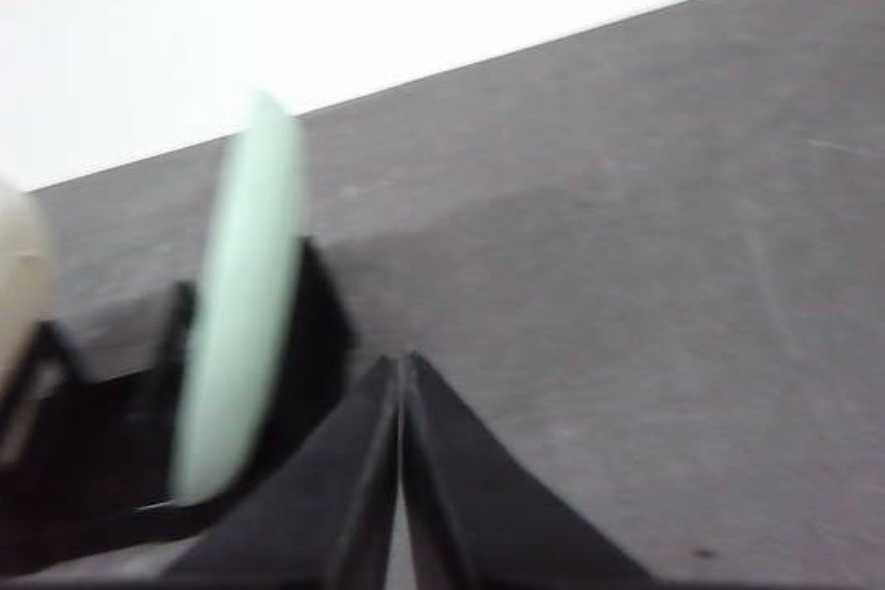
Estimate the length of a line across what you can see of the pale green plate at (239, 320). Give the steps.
Physical span ≈ 16.7 cm
Edge pixels: (208, 498), (282, 108)
Span in pixels = √((282 - 208)² + (498 - 108)²) = 397 px
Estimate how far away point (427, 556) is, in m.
0.090
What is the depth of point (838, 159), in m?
0.452
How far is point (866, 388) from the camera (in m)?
0.320
